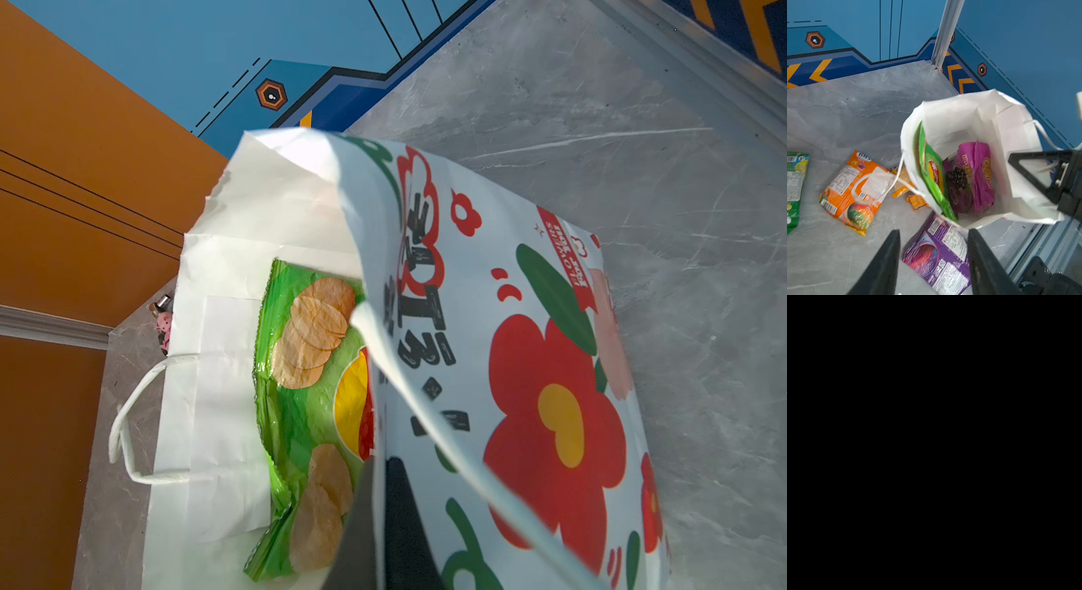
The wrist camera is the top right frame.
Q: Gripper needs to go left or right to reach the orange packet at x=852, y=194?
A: left
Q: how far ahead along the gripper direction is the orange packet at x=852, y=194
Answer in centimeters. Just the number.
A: 22
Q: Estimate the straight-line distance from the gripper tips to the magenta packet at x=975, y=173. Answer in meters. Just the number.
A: 0.25
